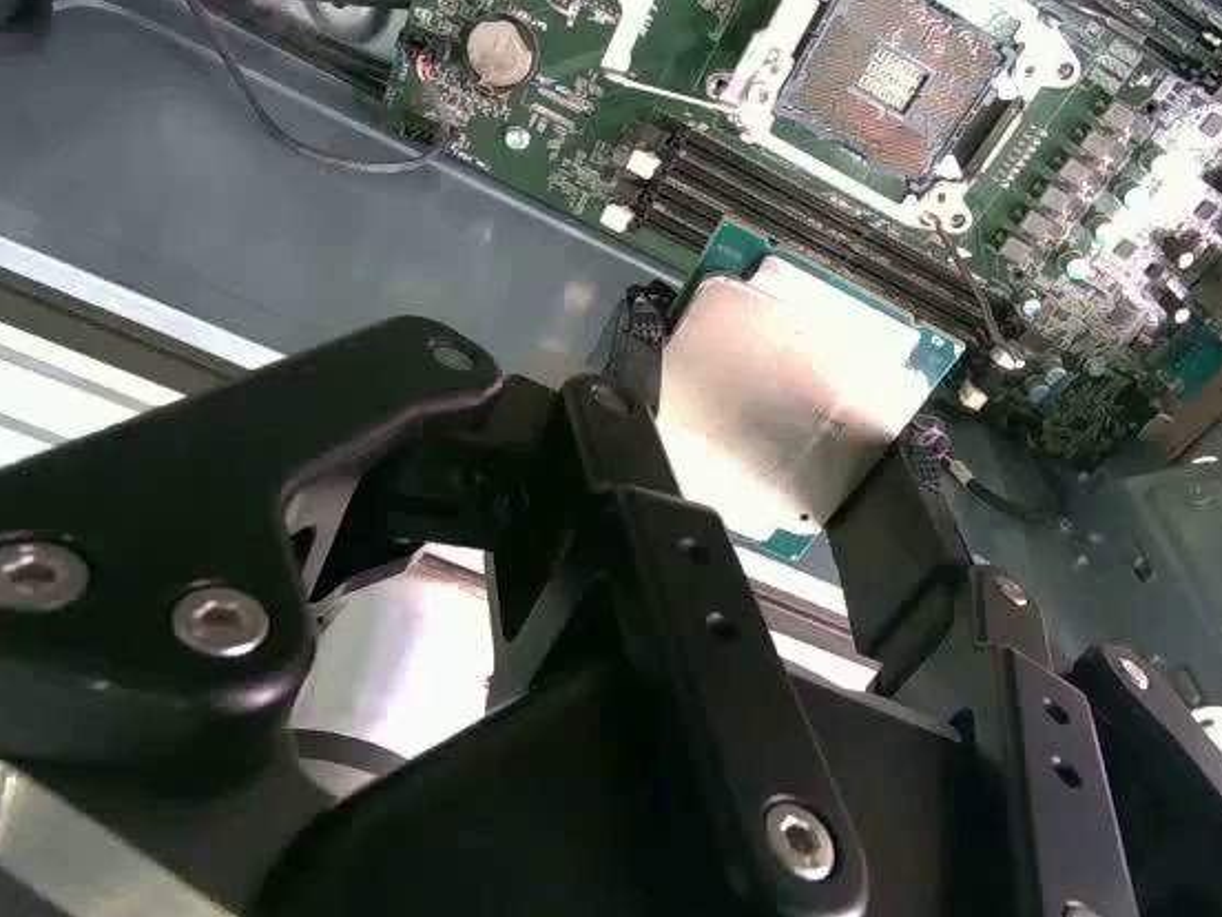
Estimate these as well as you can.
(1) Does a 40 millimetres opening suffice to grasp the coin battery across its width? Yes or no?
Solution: Yes
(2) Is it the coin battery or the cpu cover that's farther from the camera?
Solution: coin battery
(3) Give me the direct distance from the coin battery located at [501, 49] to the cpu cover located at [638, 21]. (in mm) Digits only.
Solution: 64
